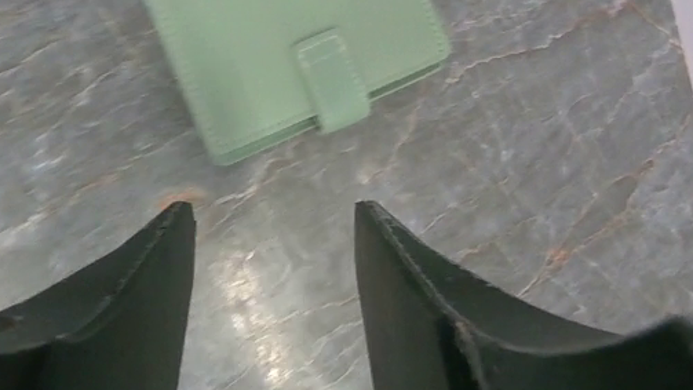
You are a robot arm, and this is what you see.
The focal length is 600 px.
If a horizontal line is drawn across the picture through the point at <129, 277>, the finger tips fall above it.
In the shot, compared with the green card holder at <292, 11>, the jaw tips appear lower.
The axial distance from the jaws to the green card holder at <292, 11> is 99 mm.
